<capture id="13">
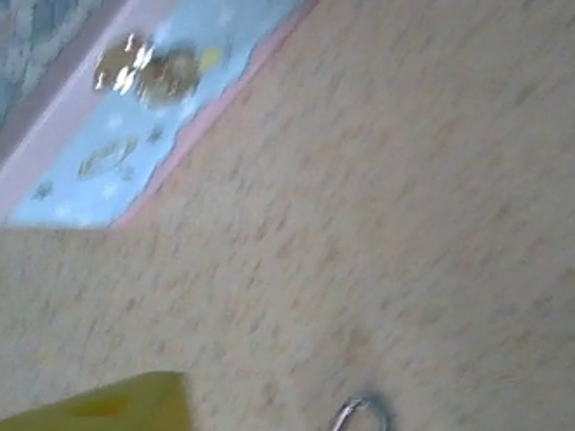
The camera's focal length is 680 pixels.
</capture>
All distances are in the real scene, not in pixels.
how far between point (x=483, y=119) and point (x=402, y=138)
My estimate is 3 cm.
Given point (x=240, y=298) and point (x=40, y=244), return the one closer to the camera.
The closer one is point (x=240, y=298).
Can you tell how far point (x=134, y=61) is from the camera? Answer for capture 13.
22 cm.
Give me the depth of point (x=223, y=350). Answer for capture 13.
Approximately 27 cm.
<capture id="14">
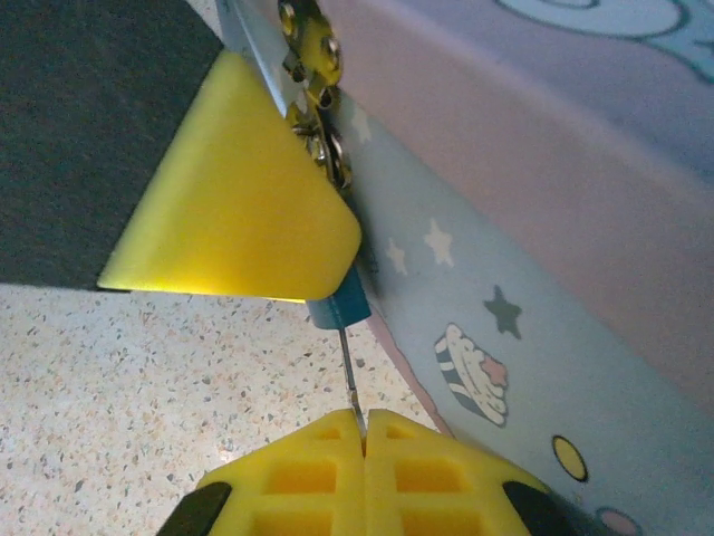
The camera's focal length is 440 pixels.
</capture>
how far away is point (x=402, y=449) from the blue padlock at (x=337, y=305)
3 cm
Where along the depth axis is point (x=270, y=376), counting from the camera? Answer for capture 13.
26 cm, roughly.
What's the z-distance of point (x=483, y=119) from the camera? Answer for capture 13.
Somewhere near 22 cm.
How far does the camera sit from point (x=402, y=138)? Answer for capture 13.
Depth: 23 cm.
